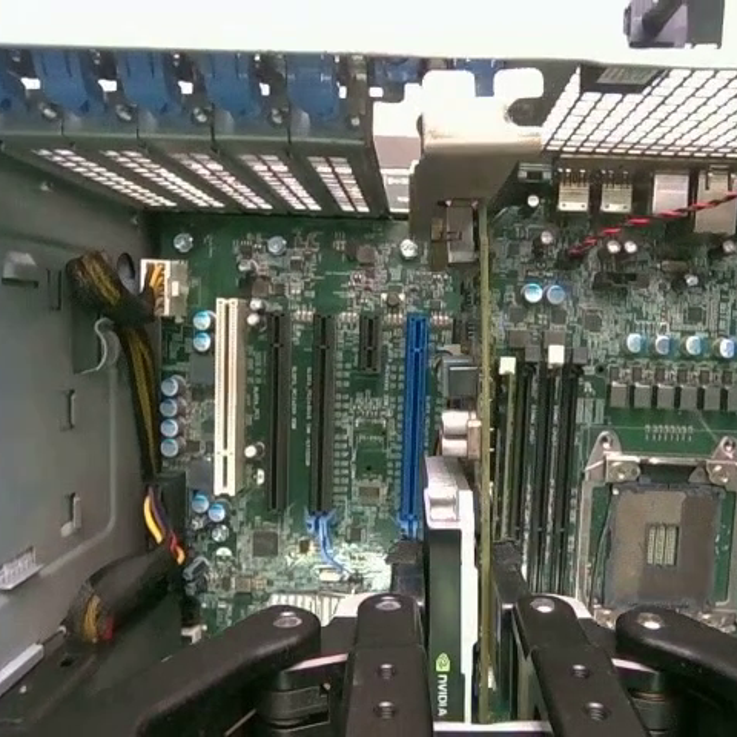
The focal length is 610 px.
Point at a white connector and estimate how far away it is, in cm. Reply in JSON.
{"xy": [229, 310], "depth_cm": 25.7}
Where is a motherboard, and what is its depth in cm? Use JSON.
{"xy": [321, 341], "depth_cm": 26.7}
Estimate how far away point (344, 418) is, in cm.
27.3
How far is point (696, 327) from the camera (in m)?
0.270
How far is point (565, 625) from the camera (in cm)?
10.0
